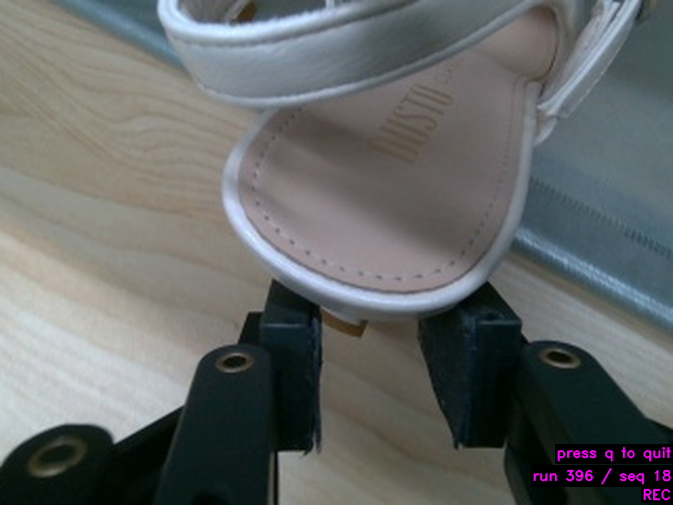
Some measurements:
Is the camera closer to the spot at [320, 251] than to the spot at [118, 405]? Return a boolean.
true
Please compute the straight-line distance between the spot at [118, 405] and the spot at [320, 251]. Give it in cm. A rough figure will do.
11 centimetres
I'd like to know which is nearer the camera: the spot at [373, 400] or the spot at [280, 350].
the spot at [280, 350]
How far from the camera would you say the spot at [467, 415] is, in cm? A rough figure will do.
8 centimetres
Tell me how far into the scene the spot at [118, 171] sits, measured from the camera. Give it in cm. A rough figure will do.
17 centimetres
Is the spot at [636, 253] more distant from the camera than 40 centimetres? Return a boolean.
false
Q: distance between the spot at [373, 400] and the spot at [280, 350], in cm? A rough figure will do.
8 centimetres
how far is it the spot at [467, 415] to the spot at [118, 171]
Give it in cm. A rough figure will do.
15 centimetres
